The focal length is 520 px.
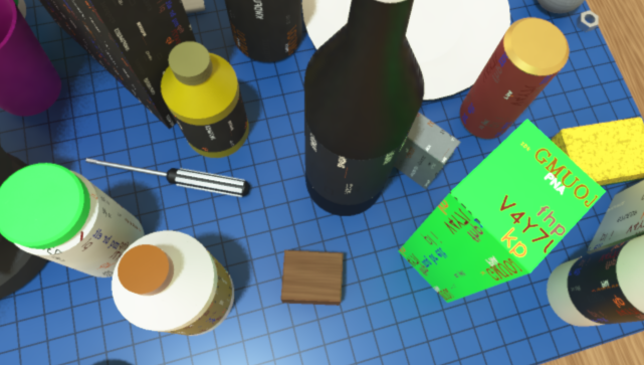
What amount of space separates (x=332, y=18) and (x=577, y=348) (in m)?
0.401

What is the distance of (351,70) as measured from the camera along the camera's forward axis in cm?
27.9

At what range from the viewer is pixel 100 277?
45.8cm

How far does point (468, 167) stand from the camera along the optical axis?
0.507 m

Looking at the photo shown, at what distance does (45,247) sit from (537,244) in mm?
310

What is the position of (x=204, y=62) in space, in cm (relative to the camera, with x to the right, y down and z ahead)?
(-8.7, -8.9, 39.2)

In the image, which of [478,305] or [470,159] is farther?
[470,159]

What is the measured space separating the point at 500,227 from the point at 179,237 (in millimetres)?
214

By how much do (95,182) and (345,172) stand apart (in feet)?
0.839

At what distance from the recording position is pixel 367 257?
1.563 feet

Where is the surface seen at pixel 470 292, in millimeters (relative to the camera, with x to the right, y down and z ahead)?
(115, 85, 394)

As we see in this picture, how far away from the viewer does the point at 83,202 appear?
1.152 ft

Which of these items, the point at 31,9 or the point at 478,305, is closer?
the point at 478,305

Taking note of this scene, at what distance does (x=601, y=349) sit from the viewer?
117.6 centimetres

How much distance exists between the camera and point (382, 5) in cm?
22.9

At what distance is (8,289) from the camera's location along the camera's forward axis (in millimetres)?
445
